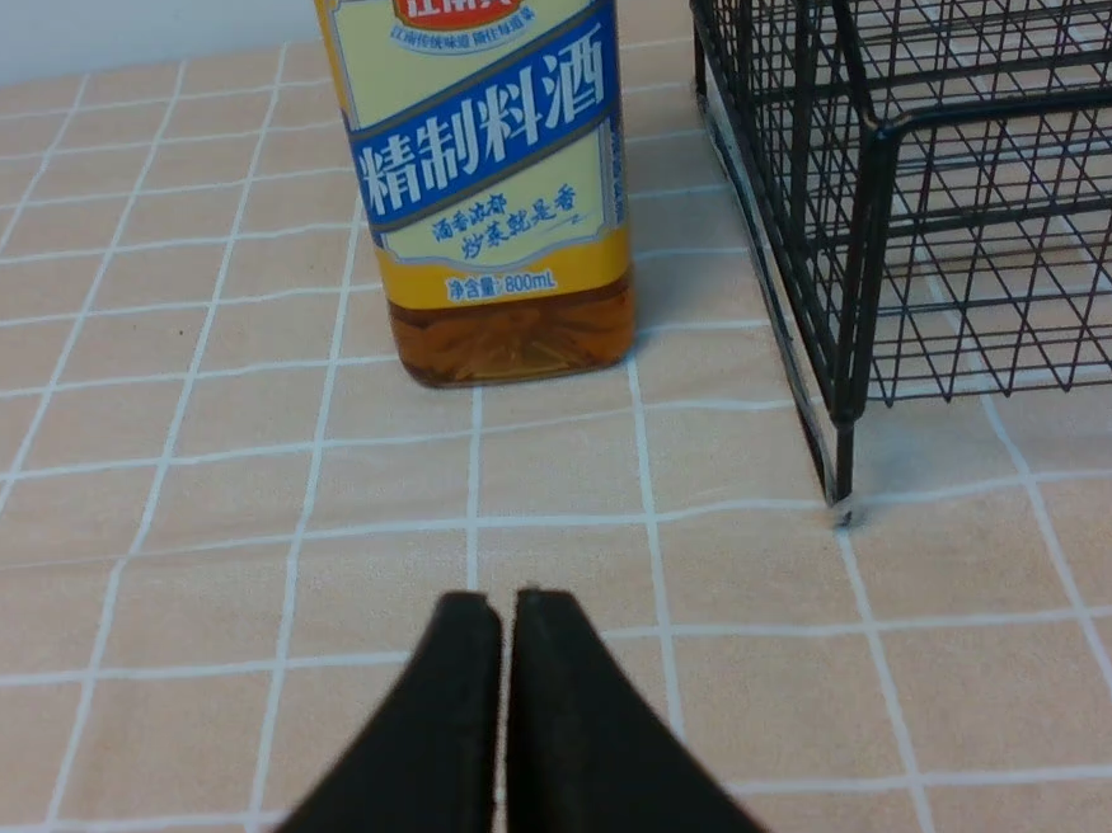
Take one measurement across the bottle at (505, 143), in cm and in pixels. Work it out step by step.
Real size ≈ 7.2 cm
Endpoints: (352, 153), (622, 137)
Size in pixels = √((622 - 352)² + (153 - 137)²) = 270 px
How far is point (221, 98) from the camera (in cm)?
53.4
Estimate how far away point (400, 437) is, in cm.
34.1
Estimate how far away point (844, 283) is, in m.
0.25
